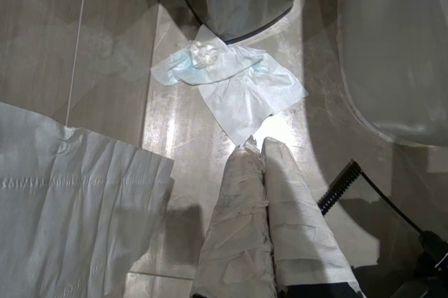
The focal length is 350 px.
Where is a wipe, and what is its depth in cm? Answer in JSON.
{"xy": [248, 86], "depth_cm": 62.8}
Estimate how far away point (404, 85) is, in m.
0.483
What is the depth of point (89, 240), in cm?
18.4
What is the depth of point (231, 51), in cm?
62.0
